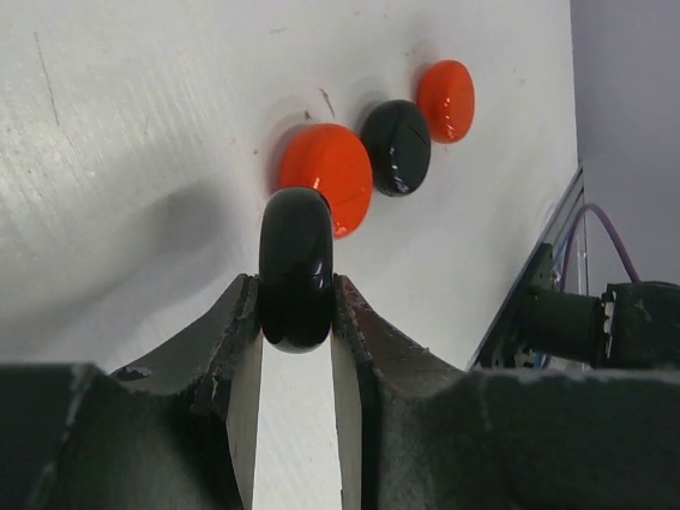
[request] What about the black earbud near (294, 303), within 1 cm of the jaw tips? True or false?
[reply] false
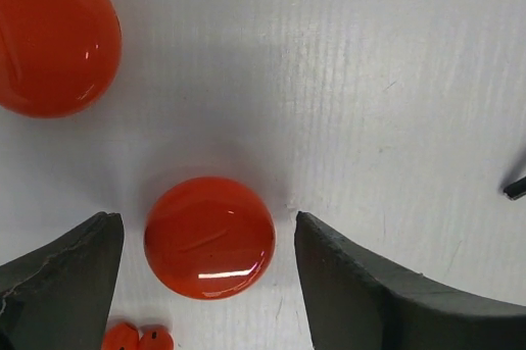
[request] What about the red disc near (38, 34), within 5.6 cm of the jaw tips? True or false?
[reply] false
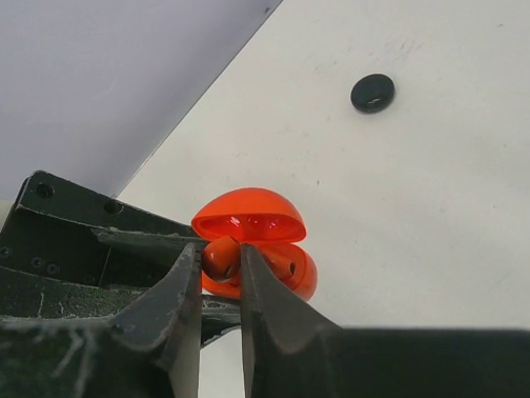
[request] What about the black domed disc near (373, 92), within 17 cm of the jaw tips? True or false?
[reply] false
